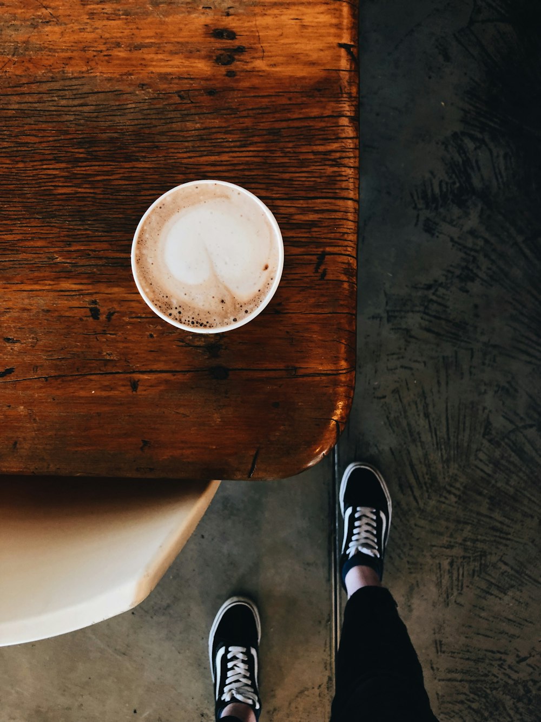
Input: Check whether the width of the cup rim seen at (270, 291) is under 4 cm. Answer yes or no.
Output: no
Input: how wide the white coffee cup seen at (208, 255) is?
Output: ~8.7 cm
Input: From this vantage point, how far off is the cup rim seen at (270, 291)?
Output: ~35.4 cm
